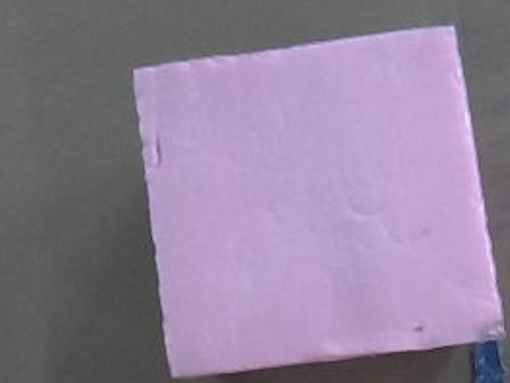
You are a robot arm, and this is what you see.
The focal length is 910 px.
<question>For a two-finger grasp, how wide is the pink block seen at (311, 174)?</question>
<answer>6.1cm</answer>
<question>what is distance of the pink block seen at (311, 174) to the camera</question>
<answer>17.1cm</answer>
